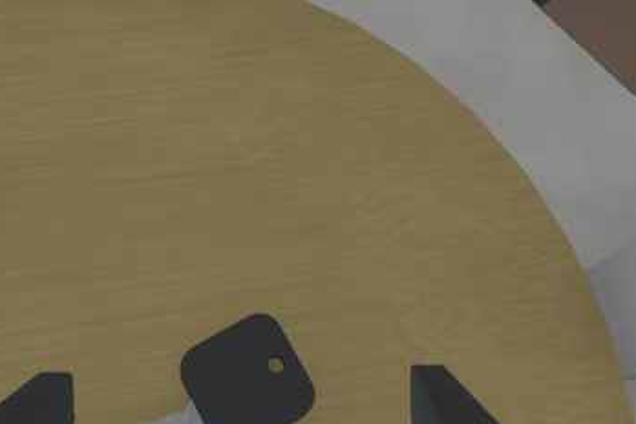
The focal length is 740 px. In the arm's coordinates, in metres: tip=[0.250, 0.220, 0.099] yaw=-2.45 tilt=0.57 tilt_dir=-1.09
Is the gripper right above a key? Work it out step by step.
Key: pixel (216, 402)
Where the gripper would land: (230, 421)
Error right in the picture ≈ -0.004 m
Error up in the picture ≈ 0.005 m
Picture right, in the arm's axes = (cos(yaw), sin(yaw)) = (cos(-2.45), sin(-2.45)) = (-0.770, -0.638)
Picture up, in the arm's axes = (-sin(yaw), cos(yaw)) = (0.638, -0.770)
Move = error right * picture right + error up * picture up = -0.004 * (-0.770, -0.638) + 0.005 * (0.638, -0.770) = (0.006, -0.001) m
Goal = tip + move = (0.250, 0.220) + (0.006, -0.001) = (0.256, 0.219) m
Length of the move = sqrt(0.006^2 + (-0.001)^2) = 0.006 m
Lined up (within 0.02 m)? 0.006 < 0.02, so yes
